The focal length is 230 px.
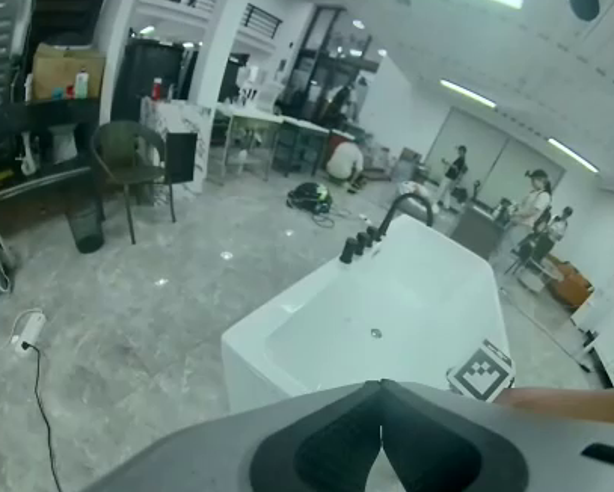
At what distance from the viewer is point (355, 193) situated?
12.008ft

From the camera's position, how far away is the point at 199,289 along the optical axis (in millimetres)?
1292

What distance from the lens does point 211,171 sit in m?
2.74

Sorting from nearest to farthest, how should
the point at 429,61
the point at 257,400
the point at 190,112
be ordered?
1. the point at 257,400
2. the point at 190,112
3. the point at 429,61

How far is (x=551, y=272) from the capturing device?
8.128 feet

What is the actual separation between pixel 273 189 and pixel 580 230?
599.1cm

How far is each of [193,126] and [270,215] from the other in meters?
1.02

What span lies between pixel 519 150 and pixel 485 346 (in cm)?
586.6

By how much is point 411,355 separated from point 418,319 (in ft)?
1.06

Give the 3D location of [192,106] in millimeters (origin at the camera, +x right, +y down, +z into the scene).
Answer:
(-956, -1099, 1710)

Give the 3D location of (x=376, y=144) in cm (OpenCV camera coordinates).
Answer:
(176.2, -282.6, 581.7)

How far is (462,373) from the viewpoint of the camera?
211 mm

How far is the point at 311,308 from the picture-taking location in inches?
25.06

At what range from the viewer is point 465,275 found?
1.26 m

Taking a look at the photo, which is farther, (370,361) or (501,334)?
(370,361)

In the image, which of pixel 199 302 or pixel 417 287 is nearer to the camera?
pixel 199 302

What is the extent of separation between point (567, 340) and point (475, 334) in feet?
9.27

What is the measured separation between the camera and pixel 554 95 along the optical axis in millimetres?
1808

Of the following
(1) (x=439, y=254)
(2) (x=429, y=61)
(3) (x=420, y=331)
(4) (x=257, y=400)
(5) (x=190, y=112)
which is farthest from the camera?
(2) (x=429, y=61)

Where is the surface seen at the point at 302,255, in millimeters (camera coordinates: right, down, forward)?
(-37, 76, 1822)

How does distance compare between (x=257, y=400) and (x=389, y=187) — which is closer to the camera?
(x=257, y=400)

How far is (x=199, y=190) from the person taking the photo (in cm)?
219.6

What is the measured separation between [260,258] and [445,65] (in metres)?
4.89
